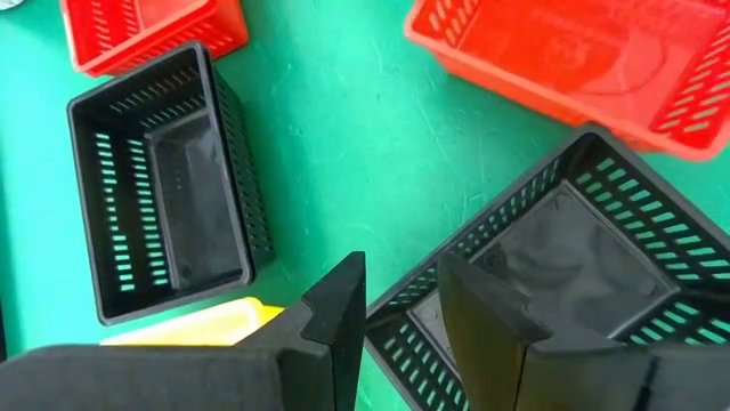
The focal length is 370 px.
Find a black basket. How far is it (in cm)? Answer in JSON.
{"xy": [178, 239], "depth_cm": 28.0}
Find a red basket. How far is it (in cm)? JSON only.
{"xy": [105, 24], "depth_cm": 27.3}
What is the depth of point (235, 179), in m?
0.216
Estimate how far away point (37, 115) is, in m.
0.341
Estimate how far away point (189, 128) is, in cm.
28.5
